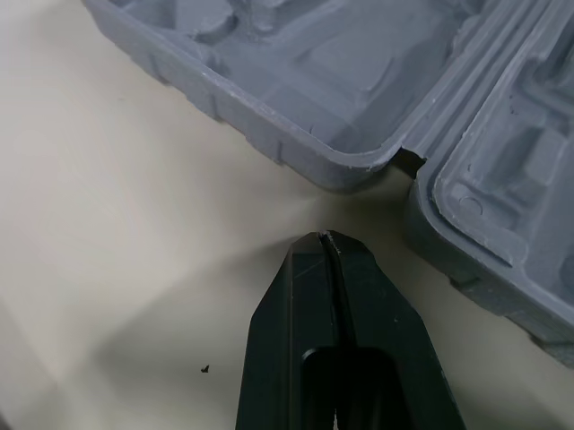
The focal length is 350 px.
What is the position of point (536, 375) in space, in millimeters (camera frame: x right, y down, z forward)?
(63, 41, 87)

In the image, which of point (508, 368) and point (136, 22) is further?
point (136, 22)

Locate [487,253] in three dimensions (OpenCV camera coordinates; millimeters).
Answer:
(48, 10, 83)

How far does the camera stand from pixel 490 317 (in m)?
0.092

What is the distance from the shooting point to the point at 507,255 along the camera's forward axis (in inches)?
3.27

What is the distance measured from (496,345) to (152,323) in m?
0.088

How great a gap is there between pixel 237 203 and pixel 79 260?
0.045 metres

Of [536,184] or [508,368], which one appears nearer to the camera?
[508,368]

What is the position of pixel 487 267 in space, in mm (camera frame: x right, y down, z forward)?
(47, 13, 82)

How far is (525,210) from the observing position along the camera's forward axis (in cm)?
10.4

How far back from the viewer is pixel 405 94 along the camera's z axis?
0.396 feet

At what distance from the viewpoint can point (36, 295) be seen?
0.293 feet

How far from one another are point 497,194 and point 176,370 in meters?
0.103

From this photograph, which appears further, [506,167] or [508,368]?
[506,167]

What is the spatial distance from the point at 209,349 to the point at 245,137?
6.5cm

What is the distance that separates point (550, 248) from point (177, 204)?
0.109 metres

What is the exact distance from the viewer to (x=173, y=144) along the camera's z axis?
111 mm

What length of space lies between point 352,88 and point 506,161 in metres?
0.057

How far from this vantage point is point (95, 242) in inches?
3.81

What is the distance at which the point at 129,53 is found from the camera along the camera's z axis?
0.123 metres

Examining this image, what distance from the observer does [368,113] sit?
120 mm
